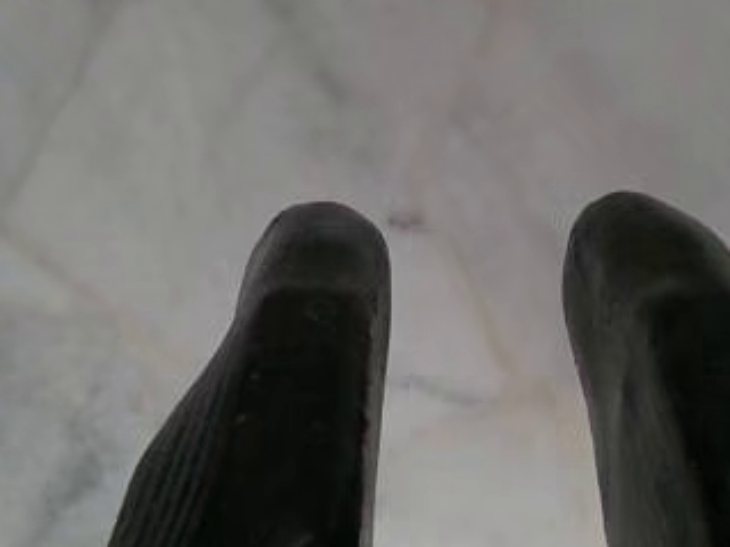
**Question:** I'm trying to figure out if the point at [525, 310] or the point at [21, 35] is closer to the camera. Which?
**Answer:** the point at [525, 310]

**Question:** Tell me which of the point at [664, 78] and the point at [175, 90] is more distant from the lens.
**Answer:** the point at [175, 90]

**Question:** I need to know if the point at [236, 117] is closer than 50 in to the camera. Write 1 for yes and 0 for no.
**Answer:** 1

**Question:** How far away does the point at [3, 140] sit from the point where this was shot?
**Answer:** about 35.0 in

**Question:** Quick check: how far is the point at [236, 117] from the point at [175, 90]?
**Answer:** about 2.7 in

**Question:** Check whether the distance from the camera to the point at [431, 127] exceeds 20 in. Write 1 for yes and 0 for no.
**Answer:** 1

